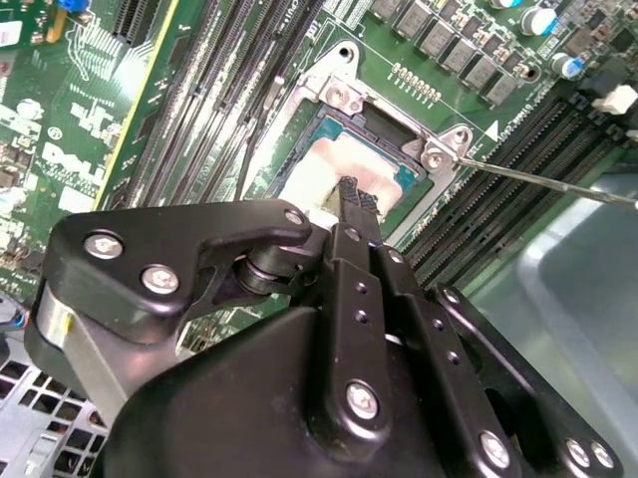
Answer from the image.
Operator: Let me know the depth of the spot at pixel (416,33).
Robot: Approximately 0.133 meters.
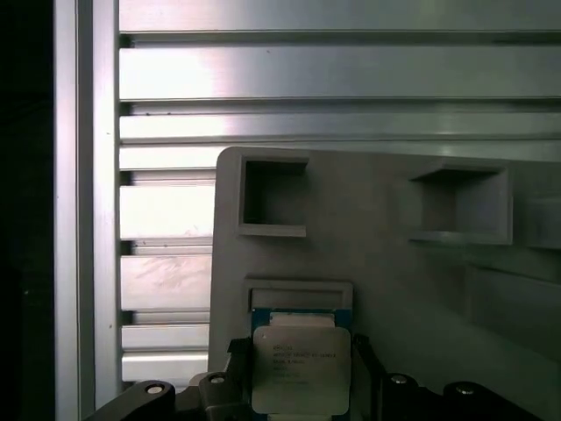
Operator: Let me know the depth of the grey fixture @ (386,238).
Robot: Approximately 0.193 meters.
